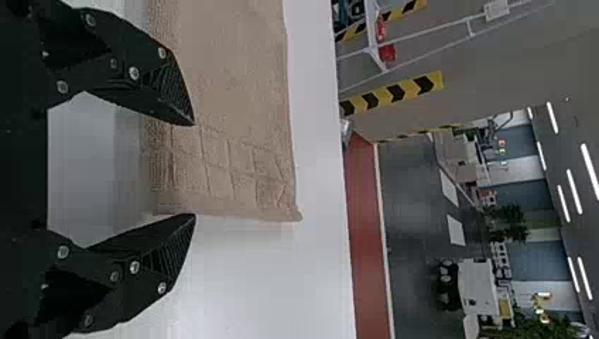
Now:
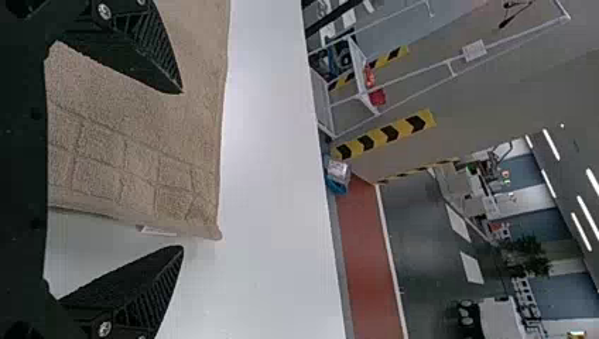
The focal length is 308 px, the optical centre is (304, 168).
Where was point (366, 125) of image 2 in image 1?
[372, 81]
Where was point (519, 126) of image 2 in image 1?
[526, 98]
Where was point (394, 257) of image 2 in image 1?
[385, 217]
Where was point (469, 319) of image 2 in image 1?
[447, 277]
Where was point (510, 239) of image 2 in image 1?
[495, 206]
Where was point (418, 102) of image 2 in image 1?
[429, 62]
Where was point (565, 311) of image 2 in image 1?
[534, 274]
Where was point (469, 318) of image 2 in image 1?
[448, 276]
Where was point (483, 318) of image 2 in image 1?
[461, 277]
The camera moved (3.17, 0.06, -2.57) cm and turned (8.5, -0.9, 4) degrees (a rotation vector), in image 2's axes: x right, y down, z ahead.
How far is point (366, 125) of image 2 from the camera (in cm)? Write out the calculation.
In image 1: (372, 81)
Lens distortion: small
Corrected for the turn = (372, 81) rotated by (-8.5, 0.9, -4) degrees = (370, 124)
Parallax in x = 370 − 366 = 4 px, too small to triangulate
Depth by eye ≈ 228.0 cm
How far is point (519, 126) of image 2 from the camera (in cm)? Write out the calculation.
In image 1: (526, 98)
Lens distortion: small
Corrected for the turn = (526, 98) rotated by (-8.5, 0.9, -4) degrees = (524, 129)
Parallax in x = 524 − 519 = 5 px, too small to triangulate
Depth by eye ≈ 219.8 cm
